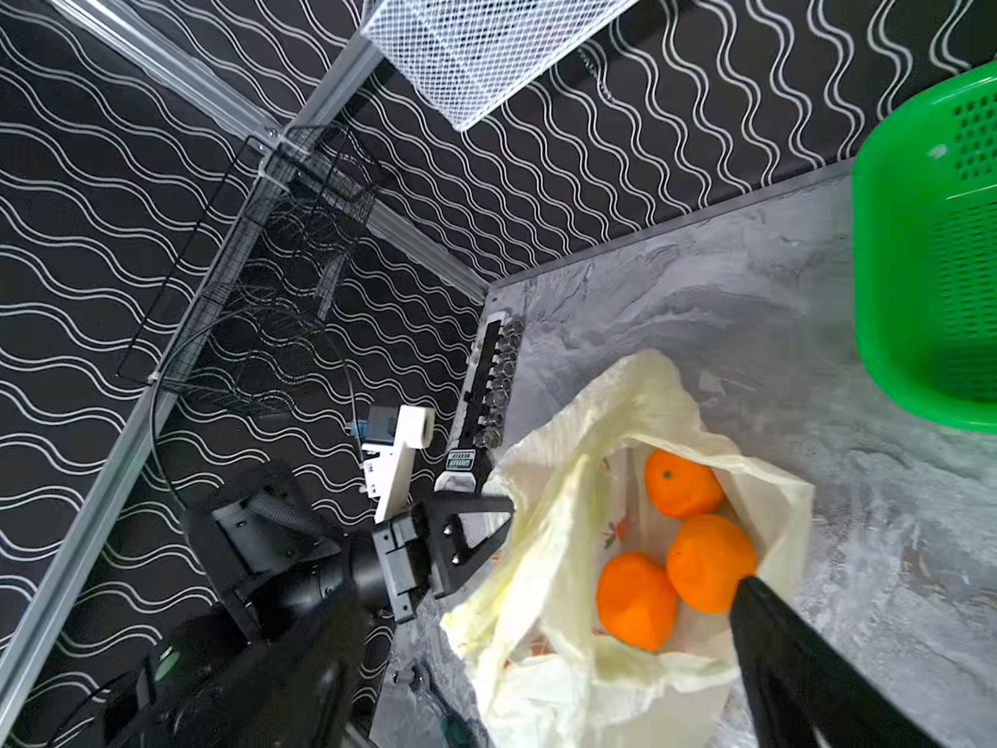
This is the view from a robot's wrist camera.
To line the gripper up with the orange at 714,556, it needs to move 0.133 m right.
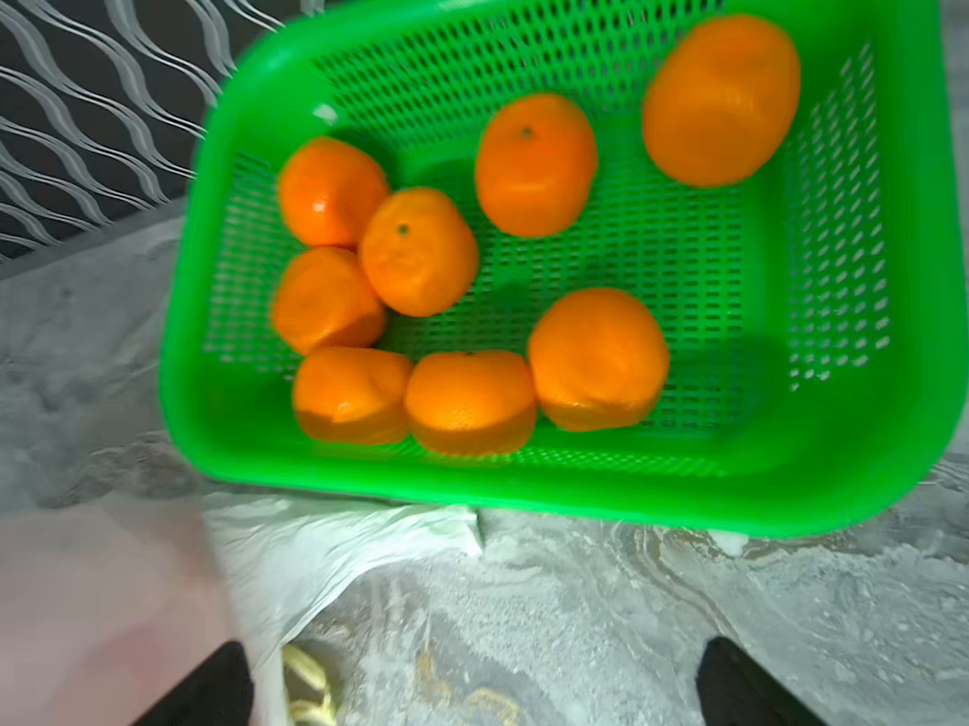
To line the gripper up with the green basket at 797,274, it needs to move 0.165 m right.
